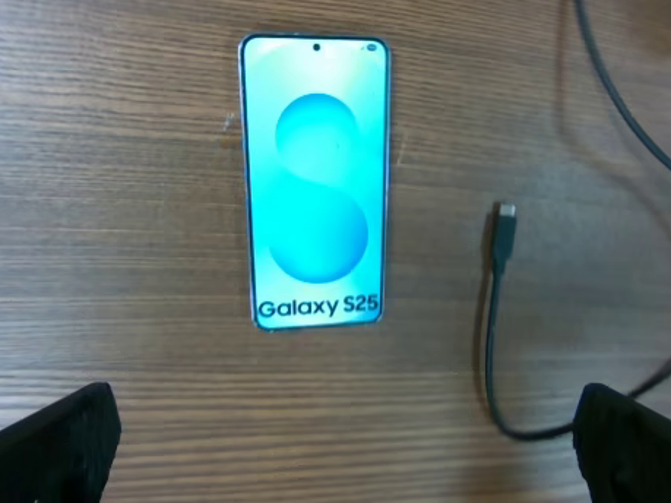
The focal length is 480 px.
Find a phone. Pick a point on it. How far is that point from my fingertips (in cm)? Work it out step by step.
Where the fingertips would meet: pixel (347, 409), depth ≈ 9.5 cm
Phone: pixel (313, 78), depth ≈ 22.1 cm
Ahead = object depth - fingertip depth = 22.1 - 9.5 = 12.6 cm
Right of the fingertips ≈ -1.7 cm
Down from the fingertips ≈ -11.0 cm
Total distance = sqrt(ahead^2 + right^2 + down^2) = sqrt(12.6^2 + (-1.7)^2 + (-11.0)^2) = 16.8 cm
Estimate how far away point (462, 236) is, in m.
0.268
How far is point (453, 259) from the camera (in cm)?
27.1
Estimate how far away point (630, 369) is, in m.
0.320
